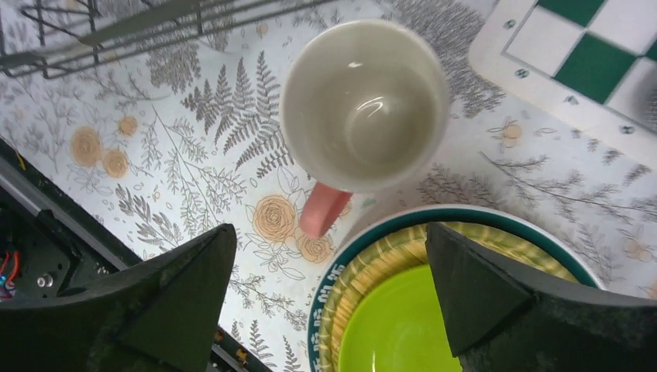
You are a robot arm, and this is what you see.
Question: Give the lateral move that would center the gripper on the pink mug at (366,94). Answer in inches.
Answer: right 0.9

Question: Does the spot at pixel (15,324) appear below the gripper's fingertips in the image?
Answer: yes

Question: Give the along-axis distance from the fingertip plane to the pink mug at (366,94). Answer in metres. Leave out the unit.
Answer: 0.114

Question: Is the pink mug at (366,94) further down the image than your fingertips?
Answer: no

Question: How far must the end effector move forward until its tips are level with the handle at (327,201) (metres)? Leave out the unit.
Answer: 0.029

